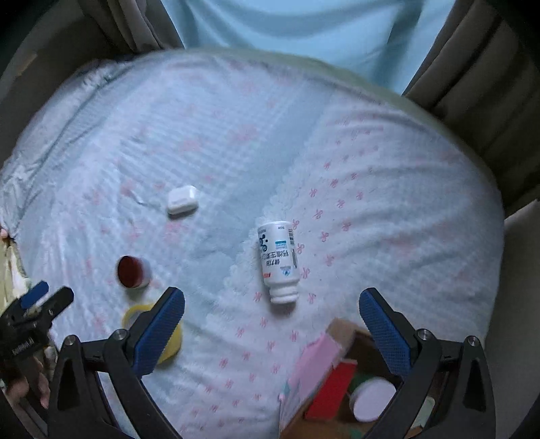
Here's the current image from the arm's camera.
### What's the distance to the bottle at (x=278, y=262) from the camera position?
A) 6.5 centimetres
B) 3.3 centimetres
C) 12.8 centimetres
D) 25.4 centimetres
D) 25.4 centimetres

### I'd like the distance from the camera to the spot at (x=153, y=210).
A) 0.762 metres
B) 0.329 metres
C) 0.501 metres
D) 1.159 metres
B) 0.329 metres

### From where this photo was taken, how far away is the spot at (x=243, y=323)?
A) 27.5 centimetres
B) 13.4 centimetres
A) 27.5 centimetres

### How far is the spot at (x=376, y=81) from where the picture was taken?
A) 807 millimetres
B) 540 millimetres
B) 540 millimetres

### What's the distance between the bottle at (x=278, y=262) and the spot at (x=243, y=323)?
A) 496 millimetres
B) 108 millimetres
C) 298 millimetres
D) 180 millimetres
B) 108 millimetres

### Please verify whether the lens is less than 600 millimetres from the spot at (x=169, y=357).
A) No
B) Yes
B) Yes

